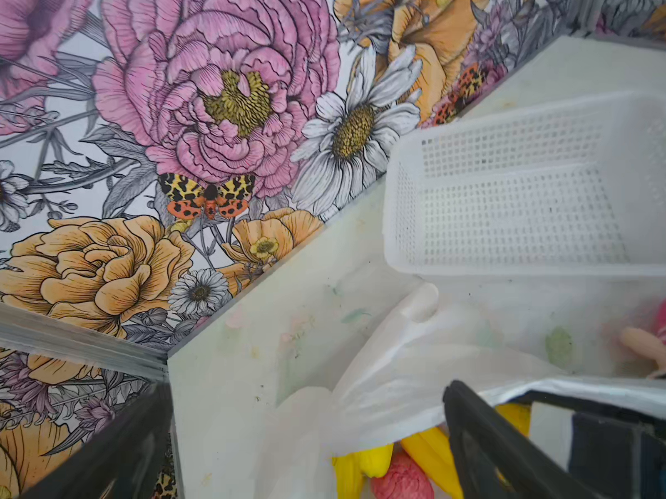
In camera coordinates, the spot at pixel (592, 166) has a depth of 48.7 centimeters.
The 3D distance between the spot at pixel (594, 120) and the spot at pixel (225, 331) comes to 72.7 centimeters.
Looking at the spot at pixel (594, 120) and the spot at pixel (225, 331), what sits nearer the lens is the spot at pixel (594, 120).
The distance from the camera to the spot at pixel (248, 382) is 52.4 centimeters.
